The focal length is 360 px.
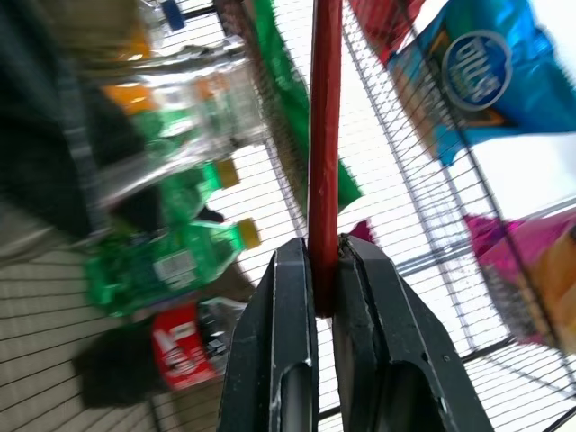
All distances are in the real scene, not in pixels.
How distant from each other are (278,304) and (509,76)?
253mm

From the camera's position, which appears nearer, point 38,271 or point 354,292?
point 354,292

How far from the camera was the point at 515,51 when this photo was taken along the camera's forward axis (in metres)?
0.23

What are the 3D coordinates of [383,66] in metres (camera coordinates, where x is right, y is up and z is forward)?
(0.104, 0.157, 0.368)

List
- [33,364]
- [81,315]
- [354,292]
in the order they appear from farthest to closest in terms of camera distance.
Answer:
1. [81,315]
2. [33,364]
3. [354,292]

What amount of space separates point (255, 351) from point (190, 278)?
0.840 feet

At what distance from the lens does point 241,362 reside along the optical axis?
63 mm

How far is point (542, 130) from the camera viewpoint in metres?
0.24

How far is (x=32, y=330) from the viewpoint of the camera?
227mm

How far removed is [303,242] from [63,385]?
23.8cm

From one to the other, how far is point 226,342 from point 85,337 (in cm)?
11.8

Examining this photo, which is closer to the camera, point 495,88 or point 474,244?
point 495,88

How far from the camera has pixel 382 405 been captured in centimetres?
6.3

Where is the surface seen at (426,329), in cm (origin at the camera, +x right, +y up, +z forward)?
(2.6, -2.1, 6.4)

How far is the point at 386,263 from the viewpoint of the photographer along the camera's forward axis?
0.258 ft

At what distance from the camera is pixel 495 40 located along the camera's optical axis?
0.24 metres

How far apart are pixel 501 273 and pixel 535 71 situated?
15.7 cm

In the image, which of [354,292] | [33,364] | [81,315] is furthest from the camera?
[81,315]

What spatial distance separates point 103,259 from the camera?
1.019 feet

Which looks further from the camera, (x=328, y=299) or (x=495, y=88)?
(x=495, y=88)

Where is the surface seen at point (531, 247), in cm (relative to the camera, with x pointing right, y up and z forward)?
(18.0, -2.3, 25.6)

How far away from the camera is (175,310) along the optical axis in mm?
266

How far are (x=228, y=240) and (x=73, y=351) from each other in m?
0.15
